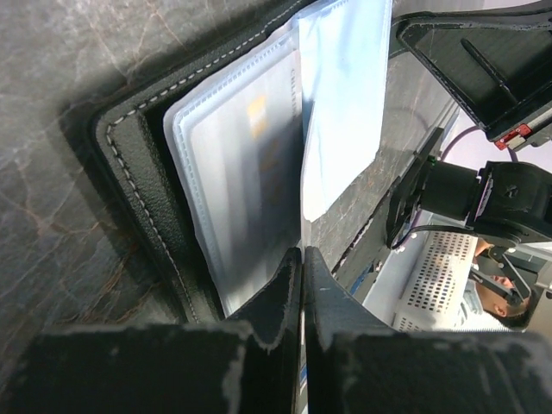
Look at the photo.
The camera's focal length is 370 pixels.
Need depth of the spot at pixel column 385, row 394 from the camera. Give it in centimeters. 2.9 cm
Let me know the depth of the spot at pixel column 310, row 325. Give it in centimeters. 7.5 cm
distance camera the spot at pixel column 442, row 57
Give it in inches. 8.3 in
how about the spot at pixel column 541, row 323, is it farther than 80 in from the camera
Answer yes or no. no
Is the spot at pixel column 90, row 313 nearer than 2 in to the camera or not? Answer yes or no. no
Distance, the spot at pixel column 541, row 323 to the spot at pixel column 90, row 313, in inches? 48.7 in
